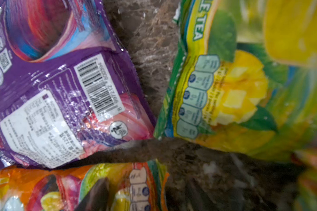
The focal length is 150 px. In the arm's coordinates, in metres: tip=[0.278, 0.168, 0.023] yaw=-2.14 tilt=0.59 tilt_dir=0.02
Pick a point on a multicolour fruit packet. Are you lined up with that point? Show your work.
Multicolour fruit packet: at (72, 187)
Where the gripper would land: (144, 185)
Offset right in the picture ≈ -0.052 m
Offset up in the picture ≈ -0.006 m
Picture right, in the arm's axes = (cos(yaw), sin(yaw)) = (cos(-2.14), sin(-2.14)) = (-0.539, -0.842)
Picture up, in the arm's axes = (-sin(yaw), cos(yaw)) = (0.842, -0.539)
Move = offset right * picture right + offset up * picture up = -0.052 * (-0.539, -0.842) + (-0.006) * (0.842, -0.539) = (0.023, 0.047) m
New position = tip + move = (0.278, 0.168) + (0.023, 0.047) = (0.301, 0.215) m
Distance to move = sqrt(0.023^2 + 0.047^2) = 0.052 m
Lined up (within 0.02 m)? 0.052 >= 0.02, so no
